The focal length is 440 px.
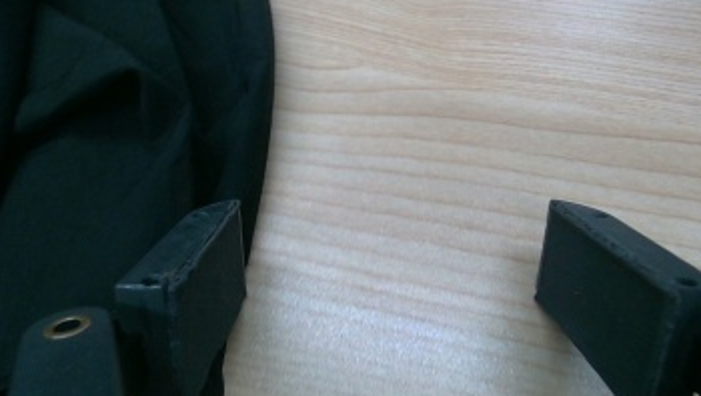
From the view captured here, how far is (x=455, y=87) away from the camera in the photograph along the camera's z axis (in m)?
0.160

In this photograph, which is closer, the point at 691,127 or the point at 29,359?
the point at 29,359

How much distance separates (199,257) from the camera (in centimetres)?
7.5

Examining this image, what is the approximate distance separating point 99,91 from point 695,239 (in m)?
0.204

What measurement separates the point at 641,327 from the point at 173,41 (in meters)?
0.175

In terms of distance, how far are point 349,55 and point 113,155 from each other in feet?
0.305

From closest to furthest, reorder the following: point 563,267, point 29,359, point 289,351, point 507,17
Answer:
point 29,359
point 563,267
point 289,351
point 507,17

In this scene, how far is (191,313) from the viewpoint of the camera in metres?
0.072

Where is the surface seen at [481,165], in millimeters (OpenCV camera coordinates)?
(44, -11, 146)

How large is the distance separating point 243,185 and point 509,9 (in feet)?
0.420

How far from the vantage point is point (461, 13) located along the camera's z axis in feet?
0.574

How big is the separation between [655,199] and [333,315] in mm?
106

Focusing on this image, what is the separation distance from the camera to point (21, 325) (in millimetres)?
117

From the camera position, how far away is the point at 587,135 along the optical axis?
14.6 centimetres

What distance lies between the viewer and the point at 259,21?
0.169 metres

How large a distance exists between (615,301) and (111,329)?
0.266 ft

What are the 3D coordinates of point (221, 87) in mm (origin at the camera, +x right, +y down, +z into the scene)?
(-47, -41, 159)

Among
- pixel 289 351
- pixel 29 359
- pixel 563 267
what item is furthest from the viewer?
pixel 289 351

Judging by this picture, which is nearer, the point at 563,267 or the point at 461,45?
the point at 563,267

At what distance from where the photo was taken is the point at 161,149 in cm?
14.5

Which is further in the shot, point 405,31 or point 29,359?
point 405,31

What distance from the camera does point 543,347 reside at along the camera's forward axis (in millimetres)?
121

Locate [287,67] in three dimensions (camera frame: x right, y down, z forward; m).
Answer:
(-0.025, -0.051, 0.170)
